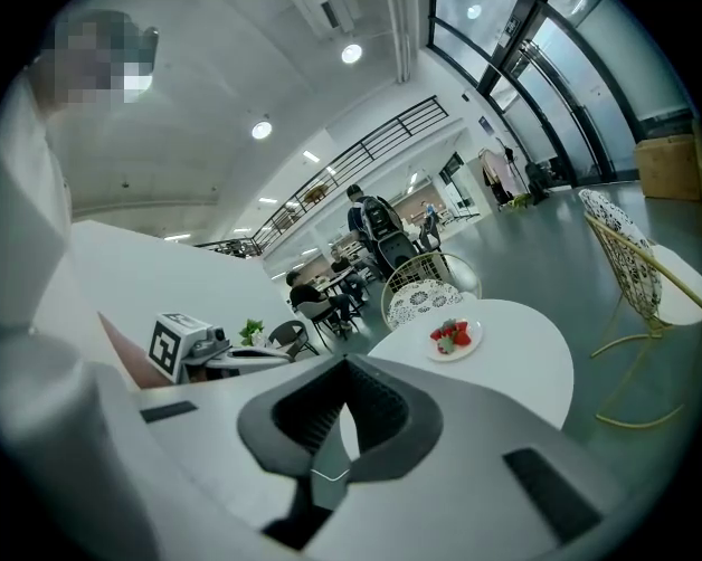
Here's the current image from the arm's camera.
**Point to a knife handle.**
not in the image

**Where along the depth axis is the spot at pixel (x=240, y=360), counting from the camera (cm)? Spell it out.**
eighteen centimetres

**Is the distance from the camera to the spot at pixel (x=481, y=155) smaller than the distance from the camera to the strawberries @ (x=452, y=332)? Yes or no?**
no

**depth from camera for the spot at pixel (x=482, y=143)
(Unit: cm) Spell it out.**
two hundred fifty-four centimetres

